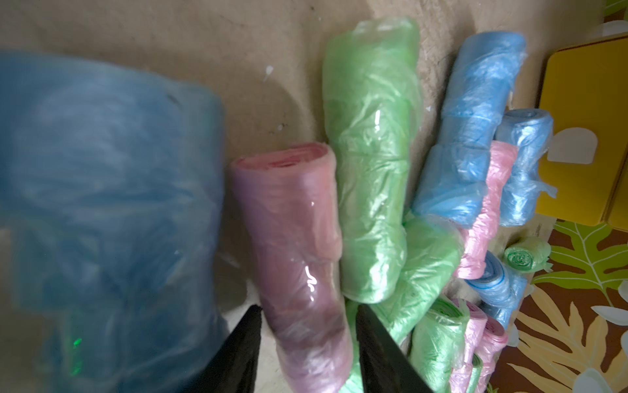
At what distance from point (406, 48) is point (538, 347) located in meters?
0.799

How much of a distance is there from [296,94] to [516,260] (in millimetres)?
405

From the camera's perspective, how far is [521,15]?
0.196 metres

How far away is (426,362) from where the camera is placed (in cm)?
19.5

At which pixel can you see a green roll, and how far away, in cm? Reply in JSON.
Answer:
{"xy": [370, 153], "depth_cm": 8.8}

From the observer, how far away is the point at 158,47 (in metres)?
0.066

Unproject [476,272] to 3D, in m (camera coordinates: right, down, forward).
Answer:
(0.135, 0.061, 0.179)

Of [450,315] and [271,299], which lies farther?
[450,315]

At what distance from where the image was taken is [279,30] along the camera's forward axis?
3.33 inches

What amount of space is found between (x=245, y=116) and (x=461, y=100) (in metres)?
0.130

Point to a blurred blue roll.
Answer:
(101, 187)

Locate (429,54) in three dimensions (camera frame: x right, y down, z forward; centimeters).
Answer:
(7.3, -8.1, 13.7)

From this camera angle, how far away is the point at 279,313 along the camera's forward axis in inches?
3.03

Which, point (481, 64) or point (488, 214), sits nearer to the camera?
point (481, 64)

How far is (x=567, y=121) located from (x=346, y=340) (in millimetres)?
340

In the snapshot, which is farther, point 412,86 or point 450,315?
point 450,315

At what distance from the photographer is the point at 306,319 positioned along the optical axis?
7.9 cm

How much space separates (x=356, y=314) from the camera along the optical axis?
10.9 centimetres

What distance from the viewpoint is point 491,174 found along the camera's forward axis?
6.41 inches
